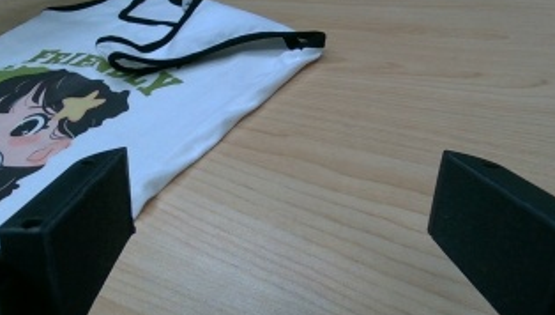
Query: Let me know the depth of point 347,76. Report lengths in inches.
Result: 10 in
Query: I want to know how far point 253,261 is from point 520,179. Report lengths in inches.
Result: 4 in
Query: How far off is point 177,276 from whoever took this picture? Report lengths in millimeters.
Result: 149 mm
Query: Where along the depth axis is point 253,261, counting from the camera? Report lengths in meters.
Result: 0.15 m
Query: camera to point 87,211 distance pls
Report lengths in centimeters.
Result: 7 cm
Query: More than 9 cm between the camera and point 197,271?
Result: Yes
